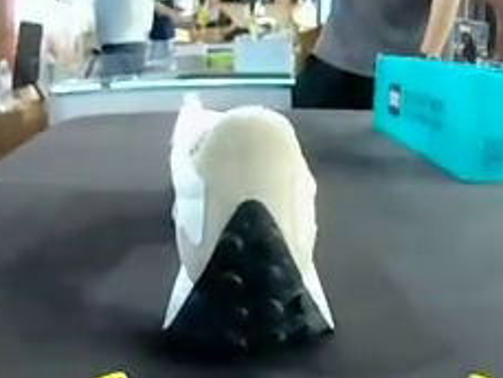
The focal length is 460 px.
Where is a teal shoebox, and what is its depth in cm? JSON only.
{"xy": [497, 126], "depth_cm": 52.8}
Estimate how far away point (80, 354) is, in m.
0.224
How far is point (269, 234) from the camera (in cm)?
21.2
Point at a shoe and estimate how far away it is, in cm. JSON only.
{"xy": [249, 295], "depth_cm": 22.0}
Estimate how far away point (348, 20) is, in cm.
127.1
